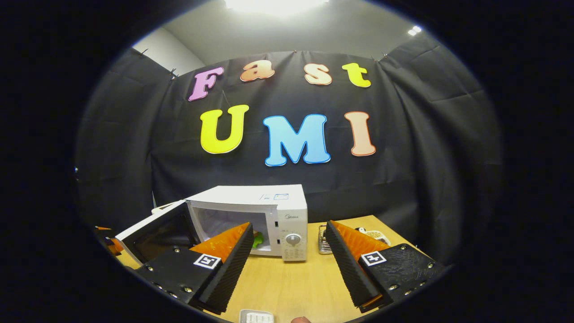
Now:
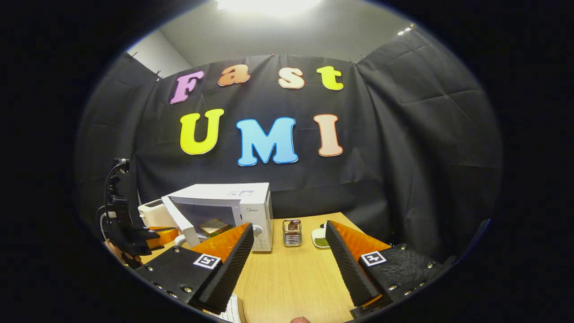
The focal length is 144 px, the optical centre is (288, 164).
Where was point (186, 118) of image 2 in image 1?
[207, 114]
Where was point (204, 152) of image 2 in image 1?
[227, 151]
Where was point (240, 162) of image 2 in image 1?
[268, 162]
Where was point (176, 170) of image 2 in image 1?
[195, 170]
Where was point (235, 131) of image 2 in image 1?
[262, 129]
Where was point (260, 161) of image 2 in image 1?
[289, 161]
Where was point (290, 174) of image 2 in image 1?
[322, 175]
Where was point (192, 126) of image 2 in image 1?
[214, 123]
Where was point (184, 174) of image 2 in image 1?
[204, 175]
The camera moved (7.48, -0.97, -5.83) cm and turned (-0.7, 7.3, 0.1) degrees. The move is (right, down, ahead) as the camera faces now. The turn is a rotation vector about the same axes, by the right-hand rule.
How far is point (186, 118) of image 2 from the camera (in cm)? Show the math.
Same point in image 1: (207, 114)
Lens distortion: too large to triangulate
Depth by eye ≈ 73.8 cm
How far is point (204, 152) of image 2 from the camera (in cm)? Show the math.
Same point in image 1: (227, 151)
Lens distortion: too large to triangulate
Depth by eye ≈ 76.1 cm
